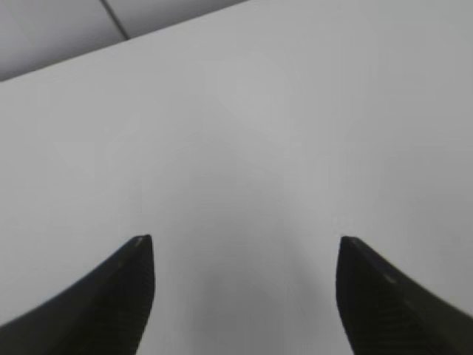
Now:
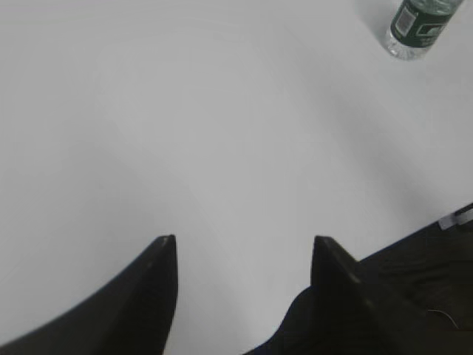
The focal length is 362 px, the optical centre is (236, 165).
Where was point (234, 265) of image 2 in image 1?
out of view
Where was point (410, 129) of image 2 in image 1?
out of view
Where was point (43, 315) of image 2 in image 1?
out of view
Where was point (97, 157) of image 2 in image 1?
out of view
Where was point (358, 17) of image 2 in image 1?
out of view
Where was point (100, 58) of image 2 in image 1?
[109, 195]
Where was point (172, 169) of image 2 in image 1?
out of view
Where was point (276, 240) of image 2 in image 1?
out of view
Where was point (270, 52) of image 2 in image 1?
[373, 206]
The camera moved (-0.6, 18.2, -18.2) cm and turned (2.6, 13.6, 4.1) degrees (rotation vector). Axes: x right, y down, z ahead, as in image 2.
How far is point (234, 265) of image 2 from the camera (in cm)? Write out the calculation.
In image 1: out of view, so can't triangulate
Estimated depth ≈ 34.6 cm
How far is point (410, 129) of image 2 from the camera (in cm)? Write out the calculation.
In image 1: out of view, so can't triangulate
Estimated depth ≈ 41.3 cm
